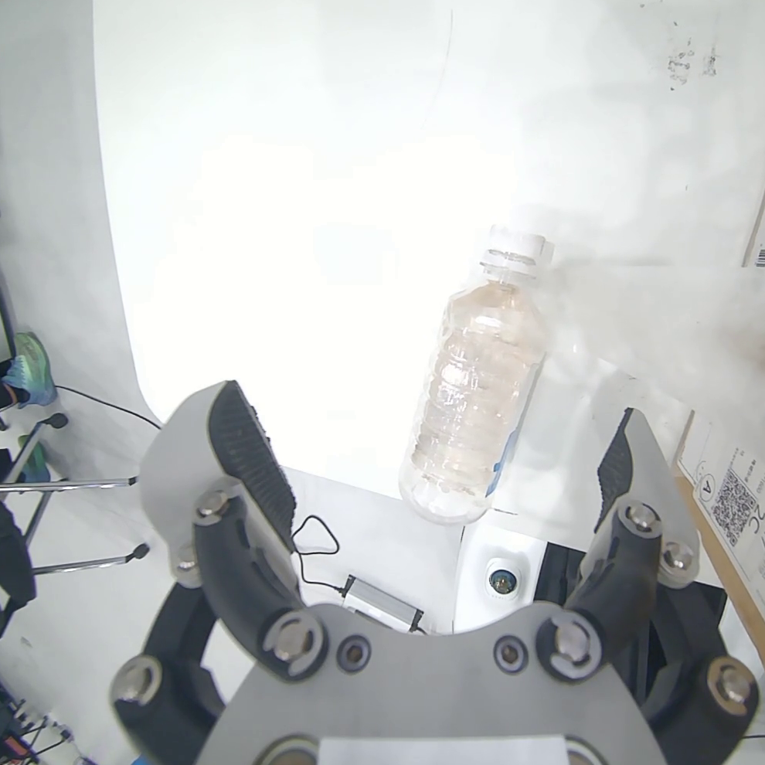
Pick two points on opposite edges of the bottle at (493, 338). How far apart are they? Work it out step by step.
Real size ≈ 17.5 cm
Edges: (441, 524), (523, 233)
Size in pixels = √((523 − 441)² + (524 − 233)²) = 302 px
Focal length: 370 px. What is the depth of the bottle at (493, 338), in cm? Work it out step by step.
Distance = focal length × real size / size in pixels = 370 × 17.5 / 302 = 21.4 cm
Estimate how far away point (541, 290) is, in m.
0.23
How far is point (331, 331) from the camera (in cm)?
27.9
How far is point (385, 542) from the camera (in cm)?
120.6
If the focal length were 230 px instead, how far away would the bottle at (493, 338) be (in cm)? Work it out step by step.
Distance = focal length × real size / size in pixels = 230 × 17.5 / 302 = 13.3 cm
